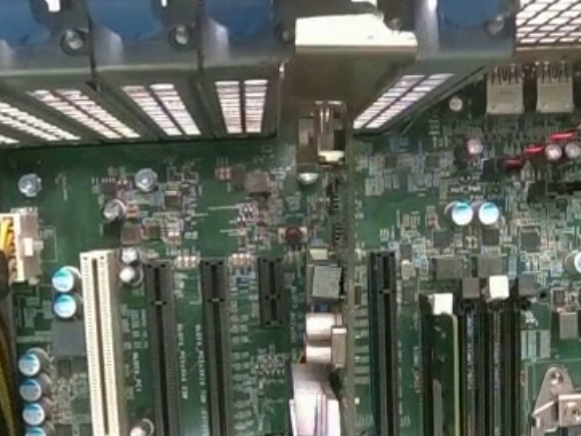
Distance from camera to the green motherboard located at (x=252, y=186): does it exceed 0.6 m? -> no
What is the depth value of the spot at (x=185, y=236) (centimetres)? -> approx. 23.2 cm
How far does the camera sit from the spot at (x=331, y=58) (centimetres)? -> approx. 13.1 cm
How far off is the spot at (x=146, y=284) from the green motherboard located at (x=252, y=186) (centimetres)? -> approx. 5.2 cm
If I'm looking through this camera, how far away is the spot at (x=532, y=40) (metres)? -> approx. 0.196 m
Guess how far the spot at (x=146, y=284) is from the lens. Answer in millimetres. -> approx. 224 mm
